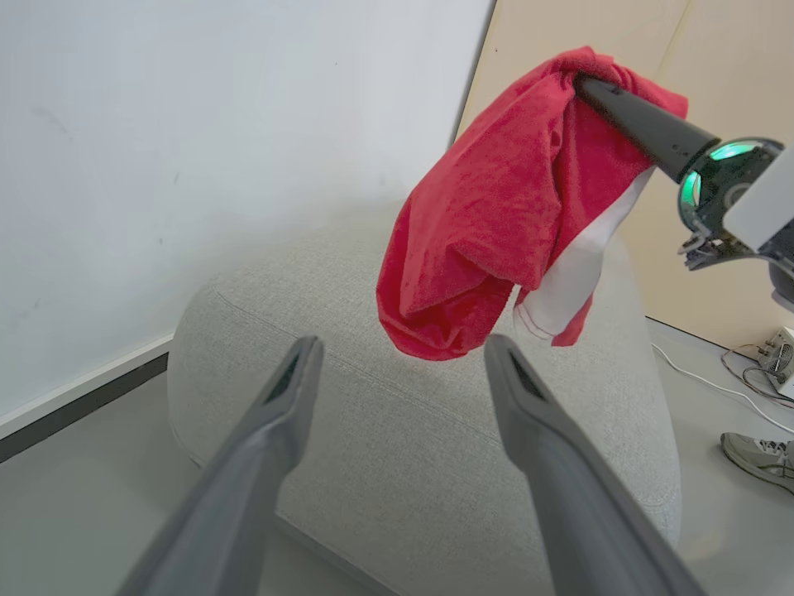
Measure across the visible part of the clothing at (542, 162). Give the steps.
Physical size ≈ 20.5 cm
Endpoints: (448, 359), (595, 53)
Size in pixels = √((595 - 448)² + (359 - 53)²) = 339 px
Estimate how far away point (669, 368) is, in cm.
130.0
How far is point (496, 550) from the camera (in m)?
0.346
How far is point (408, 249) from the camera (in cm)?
28.5
